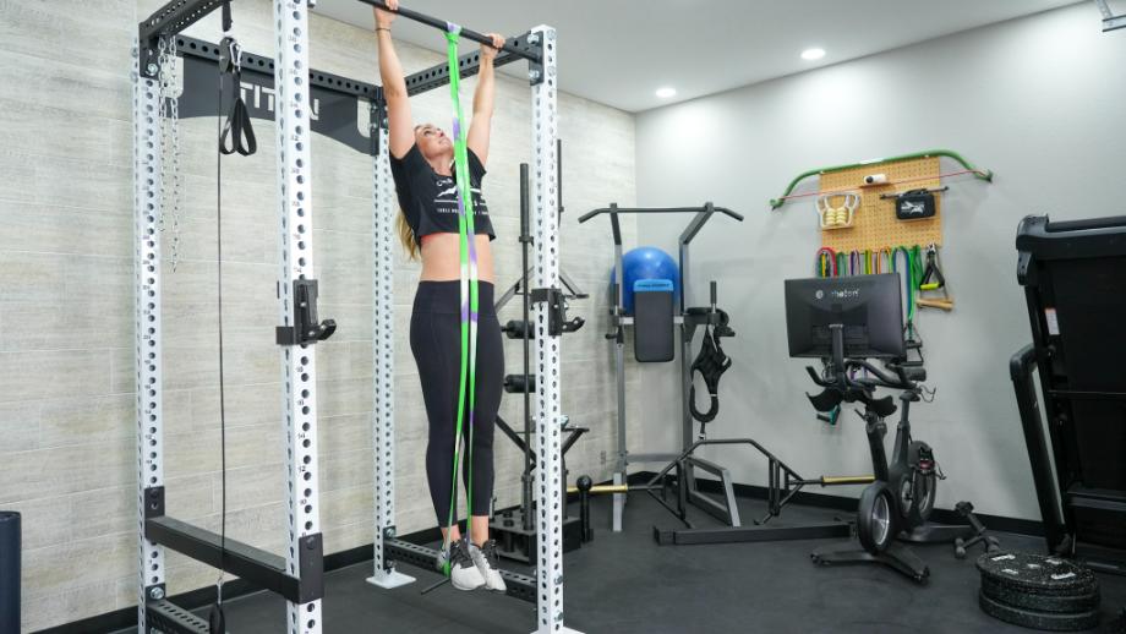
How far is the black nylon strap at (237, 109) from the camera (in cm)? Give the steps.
Opposite edges: (231, 36), (231, 154)
Real size ~ 34.6 cm
Size in the image = 154 - 36 = 118 px
Focal length ~ 740 px
Distance from the camera = focal length * real size / size in the image = 740 * 34.6 / 118 = 217.0 cm
